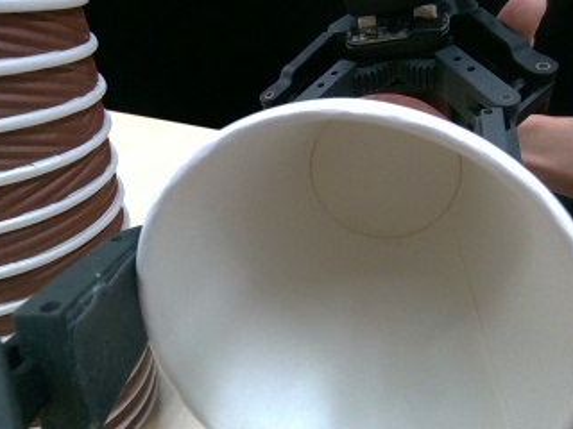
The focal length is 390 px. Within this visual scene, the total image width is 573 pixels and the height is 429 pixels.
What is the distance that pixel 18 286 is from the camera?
0.128 meters

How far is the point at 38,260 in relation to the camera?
12.7cm

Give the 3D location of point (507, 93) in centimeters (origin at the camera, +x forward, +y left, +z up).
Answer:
(14.4, -8.4, 4.6)

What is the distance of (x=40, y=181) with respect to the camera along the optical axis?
0.119 metres

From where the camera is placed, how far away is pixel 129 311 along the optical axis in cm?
6.7

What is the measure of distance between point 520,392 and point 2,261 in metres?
0.139

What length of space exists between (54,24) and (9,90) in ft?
0.074

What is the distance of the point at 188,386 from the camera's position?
74 millimetres

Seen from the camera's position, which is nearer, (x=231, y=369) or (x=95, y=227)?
(x=231, y=369)

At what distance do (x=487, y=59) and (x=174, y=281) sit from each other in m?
0.169

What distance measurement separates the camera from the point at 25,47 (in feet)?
0.341

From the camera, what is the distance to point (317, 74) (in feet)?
0.656

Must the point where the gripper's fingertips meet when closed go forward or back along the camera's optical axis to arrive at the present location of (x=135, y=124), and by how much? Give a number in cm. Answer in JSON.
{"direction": "forward", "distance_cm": 44.9}

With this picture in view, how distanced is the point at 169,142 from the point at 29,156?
16.52 inches

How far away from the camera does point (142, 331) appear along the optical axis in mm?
72

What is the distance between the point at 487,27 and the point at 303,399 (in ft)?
0.573

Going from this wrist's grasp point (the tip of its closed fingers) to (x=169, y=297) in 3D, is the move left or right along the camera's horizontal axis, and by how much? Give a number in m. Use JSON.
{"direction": "left", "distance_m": 0.035}

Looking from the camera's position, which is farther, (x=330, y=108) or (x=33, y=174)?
(x=33, y=174)

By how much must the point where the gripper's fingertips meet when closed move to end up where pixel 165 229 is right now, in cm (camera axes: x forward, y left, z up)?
(-4.8, 3.3, 0.5)

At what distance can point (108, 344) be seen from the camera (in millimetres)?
61

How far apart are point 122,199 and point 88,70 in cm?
5.3

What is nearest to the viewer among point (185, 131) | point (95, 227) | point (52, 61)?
point (52, 61)

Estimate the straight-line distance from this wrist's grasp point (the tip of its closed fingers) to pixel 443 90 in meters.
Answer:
0.103

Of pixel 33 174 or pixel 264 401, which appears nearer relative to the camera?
pixel 264 401

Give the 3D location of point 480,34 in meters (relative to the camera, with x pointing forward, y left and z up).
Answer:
(0.174, -0.089, 0.082)

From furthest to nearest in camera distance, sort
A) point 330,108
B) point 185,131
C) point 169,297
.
point 185,131 > point 169,297 > point 330,108

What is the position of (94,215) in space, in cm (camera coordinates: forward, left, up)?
(14.3, 6.9, 0.0)
